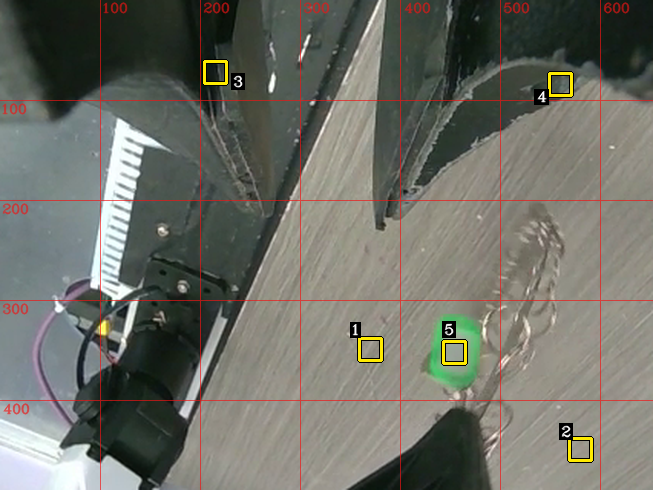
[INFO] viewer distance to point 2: 22 in
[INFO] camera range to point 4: 3 in
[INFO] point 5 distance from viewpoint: 11 in
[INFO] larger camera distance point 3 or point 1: point 1
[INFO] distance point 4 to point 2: 22 in
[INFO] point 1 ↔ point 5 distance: 10 in
